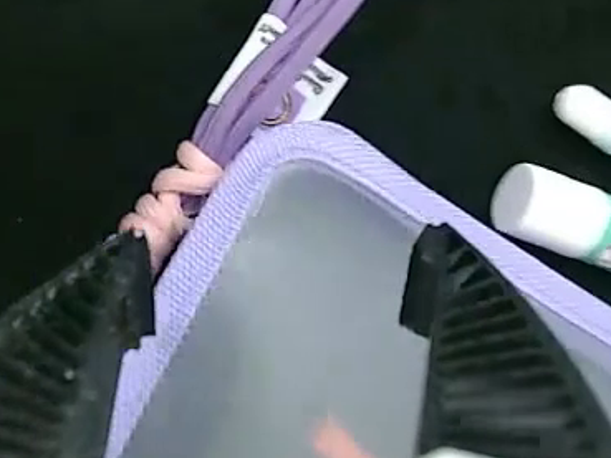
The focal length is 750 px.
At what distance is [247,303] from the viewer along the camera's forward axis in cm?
20.9

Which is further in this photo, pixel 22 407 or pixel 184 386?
pixel 184 386

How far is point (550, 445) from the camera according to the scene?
0.294 ft

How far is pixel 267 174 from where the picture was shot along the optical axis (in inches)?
7.32

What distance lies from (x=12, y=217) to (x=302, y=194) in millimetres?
80

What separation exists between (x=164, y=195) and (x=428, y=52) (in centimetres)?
9.0

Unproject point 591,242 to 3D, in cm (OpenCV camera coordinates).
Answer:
(7.5, 0.3, 21.1)

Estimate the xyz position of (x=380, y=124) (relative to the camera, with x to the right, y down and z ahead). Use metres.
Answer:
(0.022, -0.030, 0.219)

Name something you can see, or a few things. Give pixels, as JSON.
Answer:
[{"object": "pink cord", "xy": [171, 209]}]

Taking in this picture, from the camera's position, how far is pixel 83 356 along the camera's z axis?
0.104 meters

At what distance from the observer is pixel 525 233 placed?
0.691ft

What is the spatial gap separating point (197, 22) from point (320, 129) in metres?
0.051

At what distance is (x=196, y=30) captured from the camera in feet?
0.671

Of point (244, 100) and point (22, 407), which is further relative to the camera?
point (244, 100)

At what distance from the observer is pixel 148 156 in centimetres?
20.6

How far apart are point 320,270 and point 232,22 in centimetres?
7.4

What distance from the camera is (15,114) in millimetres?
196
